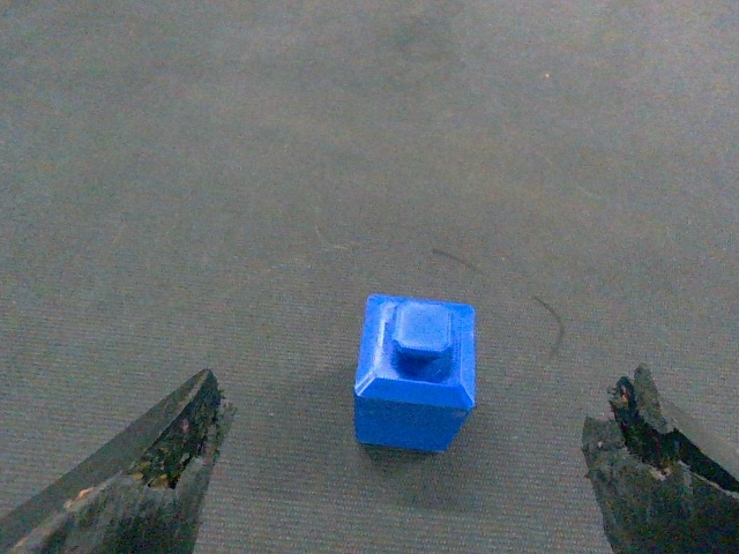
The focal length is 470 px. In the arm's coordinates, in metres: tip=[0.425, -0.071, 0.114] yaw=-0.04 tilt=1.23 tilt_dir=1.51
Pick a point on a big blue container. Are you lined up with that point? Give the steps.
Big blue container: pixel (413, 386)
Going straight down, the gripper lands at: (389, 540)
Gap right in the picture ~ 0.007 m
Gap up in the picture ~ 0.036 m
Picture right, in the arm's axes = (cos(yaw), sin(yaw)) = (cos(-0.04), sin(-0.04)) = (0.999, -0.040)
Picture up, in the arm's axes = (-sin(yaw), cos(yaw)) = (0.040, 0.999)
Move = gap right * picture right + gap up * picture up = 0.007 * (0.999, -0.040) + 0.036 * (0.040, 0.999) = (0.008, 0.036) m
New position = tip + move = (0.425, -0.071) + (0.008, 0.036) = (0.433, -0.035) m
Distance to move = sqrt(0.008**2 + 0.036**2) = 0.037 m
Lined up (within 0.02 m)? 0.037 >= 0.02, so no
